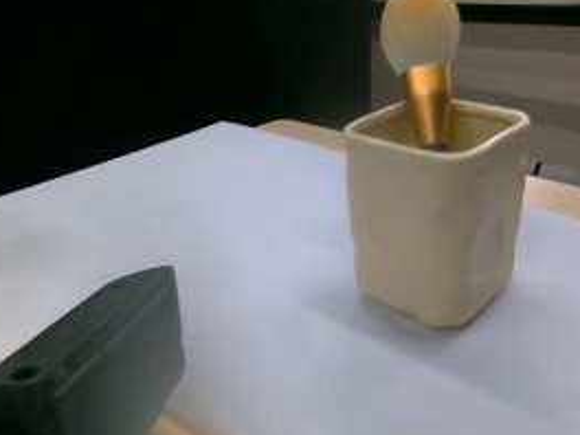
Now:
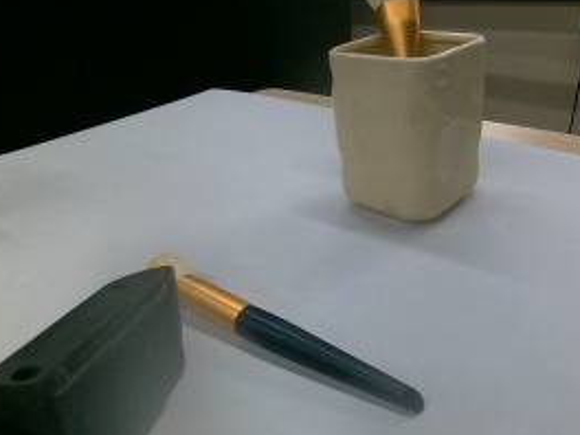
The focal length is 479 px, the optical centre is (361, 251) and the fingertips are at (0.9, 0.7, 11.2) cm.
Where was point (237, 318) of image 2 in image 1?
out of view
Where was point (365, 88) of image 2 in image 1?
[386, 180]
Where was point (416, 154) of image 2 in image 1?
[444, 260]
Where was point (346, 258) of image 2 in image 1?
[357, 372]
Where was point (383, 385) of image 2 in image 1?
out of view
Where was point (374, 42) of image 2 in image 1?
[397, 113]
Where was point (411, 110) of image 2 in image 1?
[440, 214]
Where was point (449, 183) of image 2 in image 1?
[480, 285]
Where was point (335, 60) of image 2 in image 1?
[351, 143]
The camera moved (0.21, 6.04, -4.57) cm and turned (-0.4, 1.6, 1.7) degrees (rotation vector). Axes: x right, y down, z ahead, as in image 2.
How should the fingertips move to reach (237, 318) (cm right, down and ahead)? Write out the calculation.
Same point in image 1: out of view, so can't triangulate
Depth by eye ≈ 23.5 cm
Right of the camera = (x - centre x) × depth / focal length = (237 - 361) × 23.5 / 479 = -6.1 cm
Down from the camera = (y - centre y) × depth / focal length = (318 - 251) × 23.5 / 479 = 3.3 cm
From the fingertips = (right, down, depth) - fingertips = (-6.1, 3.3, 23.5) - (0.9, 0.7, 11.2) = (-7.0, 2.6, 12.3) cm
Would the fingertips close on that exact spot? no
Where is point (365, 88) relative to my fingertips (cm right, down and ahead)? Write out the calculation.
Same point in image 1: (386, 180)
Lens distortion: small
Corrected for the turn = (386, 180) rotated by (0.4, -1.6, -1.7) degrees = (370, 176)
Parallax in y = 176 - 88 = 88 px
Pixels from centre = 176 - 251 = -75 px
Depth = (focal length × move down - pixels from centre × move ahead) / parallax = (479 × 6.04 - (-75) × (-4.57)) / 88 = (2893.16 - 342.75) / 88 = 2550.41 / 88 = 29.0 cm
Right of the camera = (x - centre x) × depth / focal length = (365 - 361) × 29.0 / 479 = 0.2 cm
Down from the camera = (y - centre y) × depth / focal length = (88 - 251) × 29.0 / 479 = -9.9 cm
From the fingertips = (right, down, depth) - fingertips = (0.2, -9.9, 29.0) - (0.9, 0.7, 11.2) = (-0.7, -10.6, 17.8) cm
Would the fingertips close on that exact spot? no
